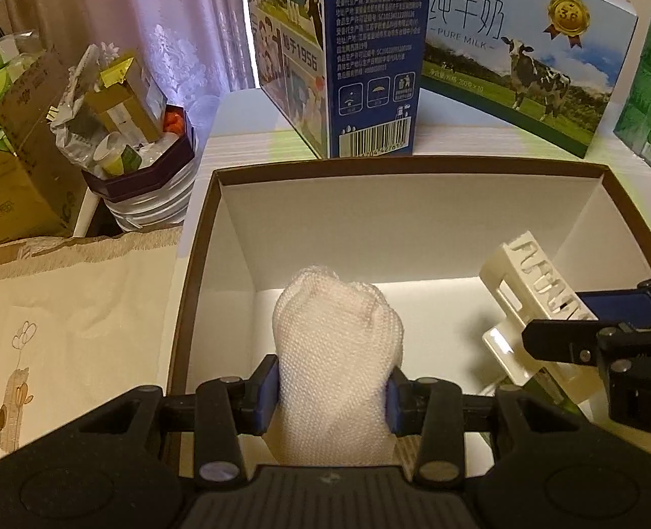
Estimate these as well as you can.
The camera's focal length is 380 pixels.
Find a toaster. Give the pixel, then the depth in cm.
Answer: toaster not found
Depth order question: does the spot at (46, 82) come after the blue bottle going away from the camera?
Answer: not visible
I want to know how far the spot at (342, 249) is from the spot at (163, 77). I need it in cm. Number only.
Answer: 122.2
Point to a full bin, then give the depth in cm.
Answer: (138, 175), 72.4 centimetres
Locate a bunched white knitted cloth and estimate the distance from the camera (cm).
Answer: (338, 352), 12.9 centimetres
